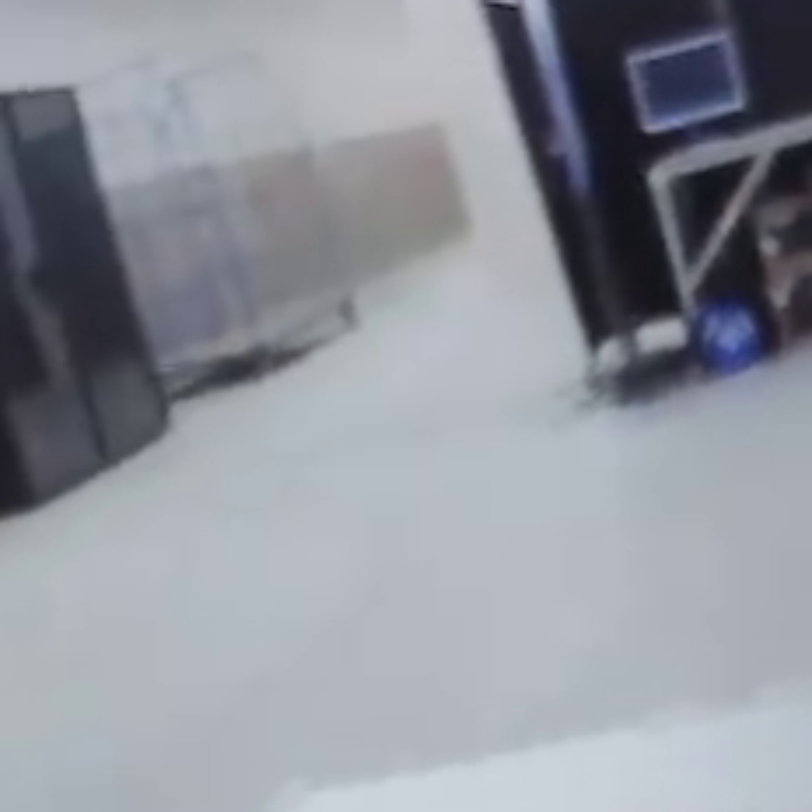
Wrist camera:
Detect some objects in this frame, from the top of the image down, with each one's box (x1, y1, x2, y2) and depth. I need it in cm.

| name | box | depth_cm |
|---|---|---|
| computer monitor | [626, 32, 746, 133] | 704.8 |
| wire mesh cage | [80, 56, 357, 392] | 898.4 |
| blue ball | [696, 304, 763, 374] | 700.6 |

